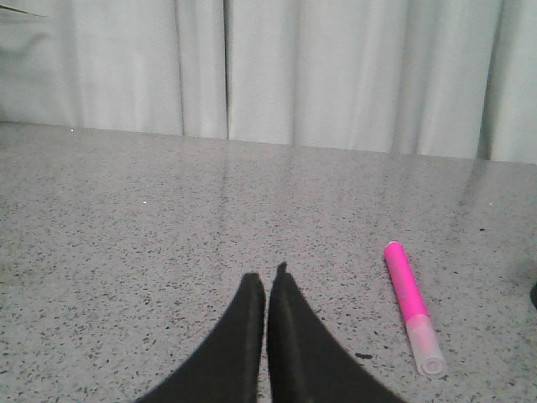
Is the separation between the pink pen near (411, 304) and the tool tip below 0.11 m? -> nope
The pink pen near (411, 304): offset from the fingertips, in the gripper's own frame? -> 0.092 m to the right, 0.092 m down and 0.122 m forward
